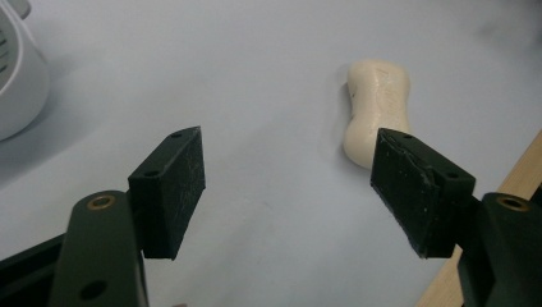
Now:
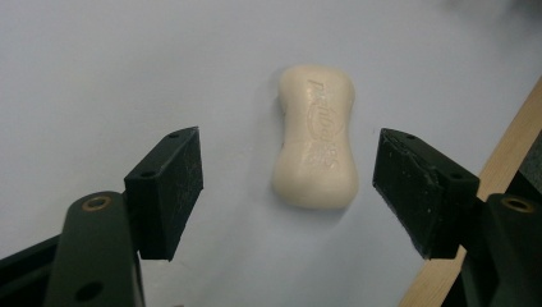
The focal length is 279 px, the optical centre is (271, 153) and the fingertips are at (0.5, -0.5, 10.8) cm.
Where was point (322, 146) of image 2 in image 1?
[388, 118]
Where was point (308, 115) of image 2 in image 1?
[376, 94]
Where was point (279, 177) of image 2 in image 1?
[351, 139]
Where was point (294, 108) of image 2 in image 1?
[364, 88]
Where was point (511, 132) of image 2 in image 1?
out of view
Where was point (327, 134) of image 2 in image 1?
[392, 110]
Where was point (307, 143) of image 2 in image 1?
[376, 114]
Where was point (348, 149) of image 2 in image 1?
[408, 123]
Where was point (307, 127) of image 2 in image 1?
[376, 103]
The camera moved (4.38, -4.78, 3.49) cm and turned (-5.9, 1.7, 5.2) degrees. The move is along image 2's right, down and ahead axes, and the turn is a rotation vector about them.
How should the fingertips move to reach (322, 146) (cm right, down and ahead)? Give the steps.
Same point in image 1: (388, 118)
Lens distortion: small
Corrected for the turn = (388, 118) rotated by (5.9, -1.7, -5.2) degrees = (376, 79)
Parallax in y = 79 - 146 = -67 px
Pixels from centre = 79 - 153 = -74 px
Depth = (focal length * move down - pixels from centre * move ahead) / parallax = (279 * (-4.78) - (-74) * 3.49) / (-67) = (-1333.62 - (-258.26)) / (-67) = -1075.36 / (-67) = 16.1 cm
Right of the camera = (x - centre x) * depth / focal length = (322 - 271) * 16.1 / 279 = 2.9 cm
Down from the camera = (y - centre y) * depth / focal length = (146 - 153) * 16.1 / 279 = -0.4 cm
Offset = (right, down, depth) - fingertips = (2.9, -0.4, 16.1) - (0.5, -0.5, 10.8) = (2.4, 0.1, 5.3) cm
Would closing now pinch that exact spot? no
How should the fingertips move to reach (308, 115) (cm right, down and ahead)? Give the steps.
Same point in image 1: (376, 94)
Lens distortion: small
Corrected for the turn = (376, 94) rotated by (5.9, -1.7, -5.2) degrees = (362, 55)
Parallax in y = 55 - 115 = -60 px
Pixels from centre = 55 - 153 = -98 px
Depth = (focal length * move down - pixels from centre * move ahead) / parallax = (279 * (-4.78) - (-98) * 3.49) / (-60) = (-1333.62 - (-342.02)) / (-60) = -991.6 / (-60) = 16.5 cm
Right of the camera = (x - centre x) * depth / focal length = (308 - 271) * 16.5 / 279 = 2.2 cm
Down from the camera = (y - centre y) * depth / focal length = (115 - 153) * 16.5 / 279 = -2.2 cm
Offset = (right, down, depth) - fingertips = (2.2, -2.2, 16.5) - (0.5, -0.5, 10.8) = (1.7, -1.7, 5.7) cm
Would closing now pinch that exact spot? no
